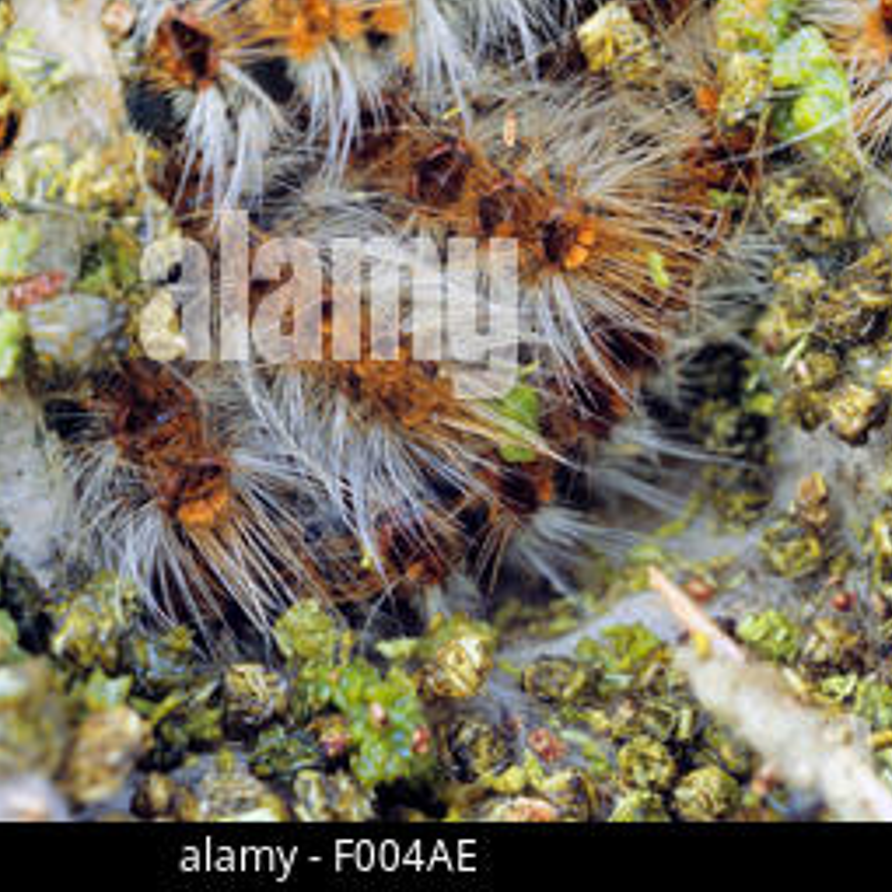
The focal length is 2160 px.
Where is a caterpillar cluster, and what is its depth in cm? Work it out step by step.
Pixel: (407, 414)
Opposite edges: (134, 582), (708, 127)
Apparent size = √((708 - 134)² + (582 - 127)²) = 732 px
Actual size ≈ 2.0 cm
Distance from the camera = focal length · actual size / apparent size = 2160 · 2.0 / 732 = 5.9 cm
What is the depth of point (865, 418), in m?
0.056
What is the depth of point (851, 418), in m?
0.057
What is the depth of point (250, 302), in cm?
5.8
